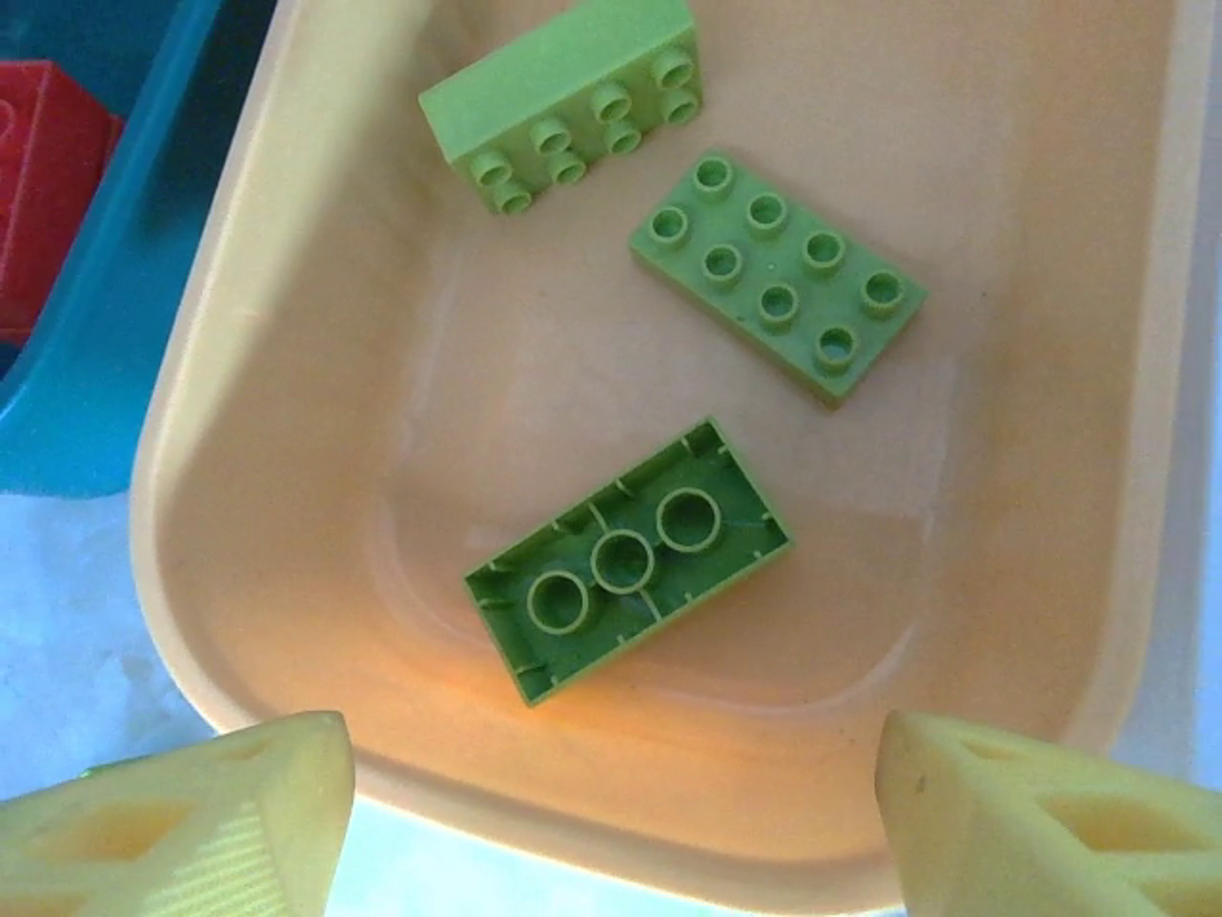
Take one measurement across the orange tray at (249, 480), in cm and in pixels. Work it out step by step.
True size ≈ 16.2 cm
Edges: (163, 376), (1163, 473)
Apparent size = sqrt((1163 - 163)^2 + (473 - 376)^2) = 1005 px
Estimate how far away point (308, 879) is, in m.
0.08
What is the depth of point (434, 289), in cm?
19.8
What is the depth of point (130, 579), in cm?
20.8
